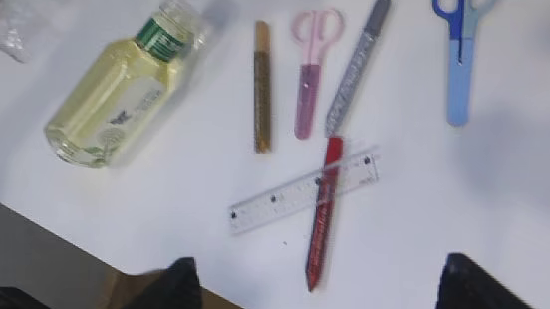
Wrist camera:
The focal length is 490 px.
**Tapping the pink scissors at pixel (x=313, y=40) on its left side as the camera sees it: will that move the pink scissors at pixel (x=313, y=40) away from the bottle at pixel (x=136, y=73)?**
yes

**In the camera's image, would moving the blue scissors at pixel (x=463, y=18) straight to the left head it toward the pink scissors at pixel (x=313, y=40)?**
yes

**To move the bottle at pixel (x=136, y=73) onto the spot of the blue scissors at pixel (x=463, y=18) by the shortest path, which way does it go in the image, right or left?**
right

